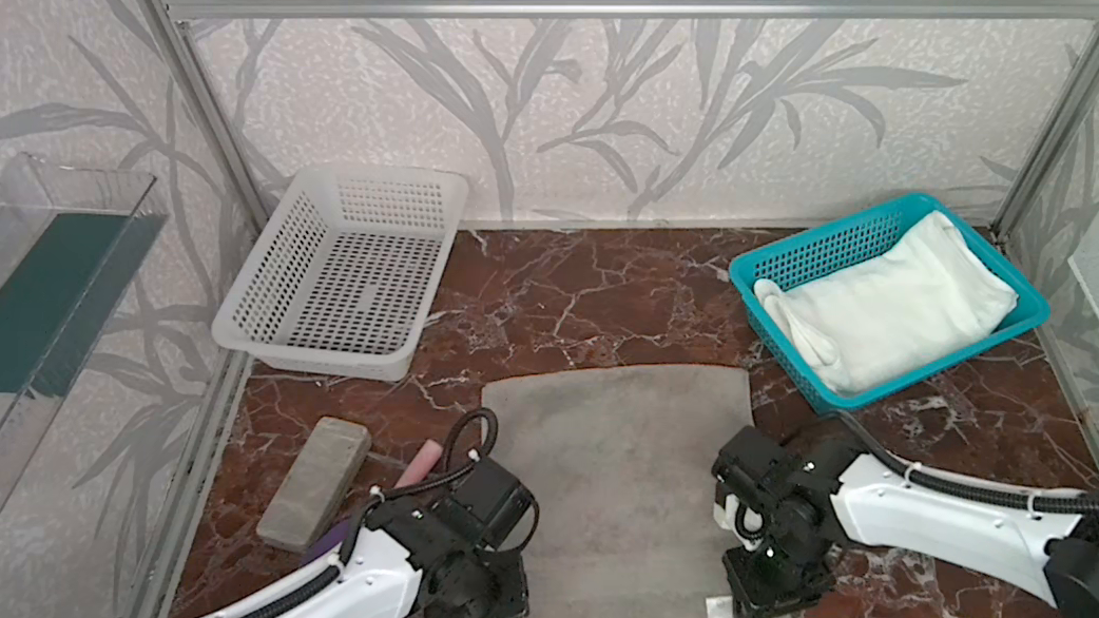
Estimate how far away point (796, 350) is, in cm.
98.6
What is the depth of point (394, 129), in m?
1.147
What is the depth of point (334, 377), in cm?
107.0
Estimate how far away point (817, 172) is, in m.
1.228
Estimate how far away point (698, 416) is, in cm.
101.4
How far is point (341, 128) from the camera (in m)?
1.145
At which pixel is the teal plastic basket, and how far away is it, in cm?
(840, 243), 112.9 cm
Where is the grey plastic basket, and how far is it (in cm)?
(351, 259), 120.4 cm
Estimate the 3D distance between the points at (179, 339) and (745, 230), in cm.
84.6
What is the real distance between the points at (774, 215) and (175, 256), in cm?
90.3
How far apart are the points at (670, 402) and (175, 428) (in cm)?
66.7
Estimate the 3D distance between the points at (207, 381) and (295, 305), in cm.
16.5
